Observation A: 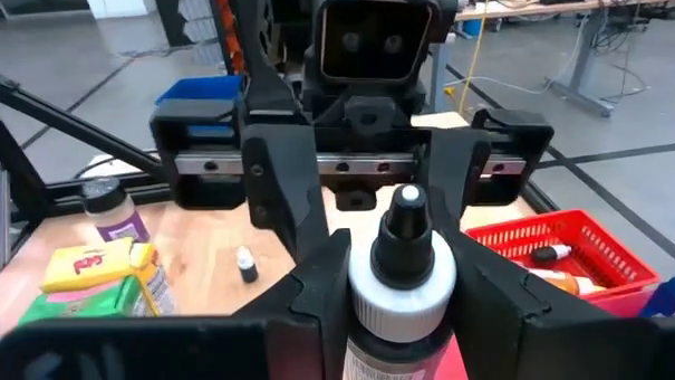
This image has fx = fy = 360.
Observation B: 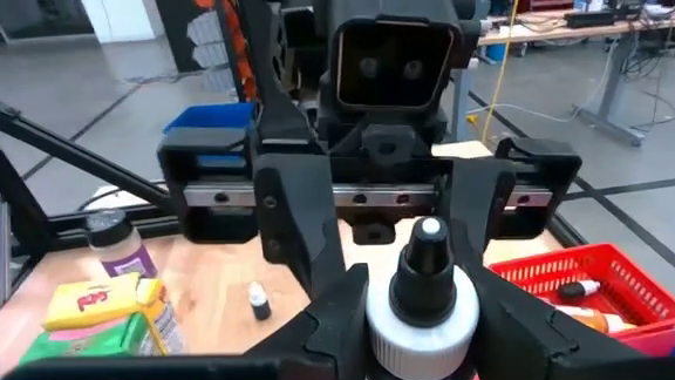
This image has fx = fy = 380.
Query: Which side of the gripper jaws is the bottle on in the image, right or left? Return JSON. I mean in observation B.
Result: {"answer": "left"}
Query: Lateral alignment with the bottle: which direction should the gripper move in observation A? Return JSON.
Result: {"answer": "left"}
